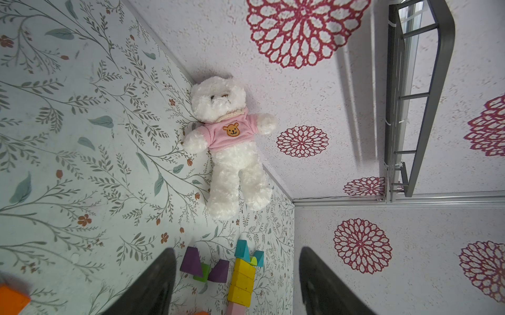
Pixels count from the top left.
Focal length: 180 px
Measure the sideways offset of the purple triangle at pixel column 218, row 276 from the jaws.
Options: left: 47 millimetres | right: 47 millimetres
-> left: 47 millimetres
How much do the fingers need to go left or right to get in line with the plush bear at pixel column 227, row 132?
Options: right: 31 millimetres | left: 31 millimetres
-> left: 31 millimetres
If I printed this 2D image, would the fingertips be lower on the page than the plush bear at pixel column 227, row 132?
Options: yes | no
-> yes
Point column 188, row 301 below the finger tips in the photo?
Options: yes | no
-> yes
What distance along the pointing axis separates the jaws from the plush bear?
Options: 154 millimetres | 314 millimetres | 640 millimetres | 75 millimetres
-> 314 millimetres
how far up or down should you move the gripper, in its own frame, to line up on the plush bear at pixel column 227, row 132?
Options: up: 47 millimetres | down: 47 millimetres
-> down: 47 millimetres
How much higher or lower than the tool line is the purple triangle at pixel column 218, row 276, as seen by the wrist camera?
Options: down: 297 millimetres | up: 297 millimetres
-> down: 297 millimetres
